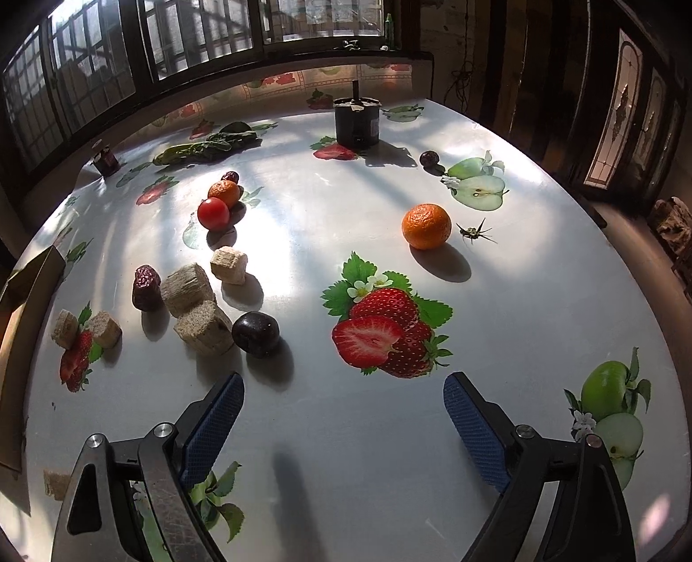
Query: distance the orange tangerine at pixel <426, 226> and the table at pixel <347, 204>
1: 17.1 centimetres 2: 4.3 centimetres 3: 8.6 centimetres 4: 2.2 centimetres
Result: 3
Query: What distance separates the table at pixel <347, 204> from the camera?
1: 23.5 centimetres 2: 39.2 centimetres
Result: 1
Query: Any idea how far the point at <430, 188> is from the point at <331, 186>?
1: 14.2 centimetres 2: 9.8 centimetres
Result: 2
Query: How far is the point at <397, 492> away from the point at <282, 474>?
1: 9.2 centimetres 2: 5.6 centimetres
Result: 2
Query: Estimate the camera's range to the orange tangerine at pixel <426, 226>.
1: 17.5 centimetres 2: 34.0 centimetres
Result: 1
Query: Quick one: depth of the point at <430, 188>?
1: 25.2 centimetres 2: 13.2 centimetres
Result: 1
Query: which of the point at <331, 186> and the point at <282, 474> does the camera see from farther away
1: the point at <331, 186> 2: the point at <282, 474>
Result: 1
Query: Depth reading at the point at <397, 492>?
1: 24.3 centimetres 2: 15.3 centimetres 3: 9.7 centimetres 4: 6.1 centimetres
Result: 3
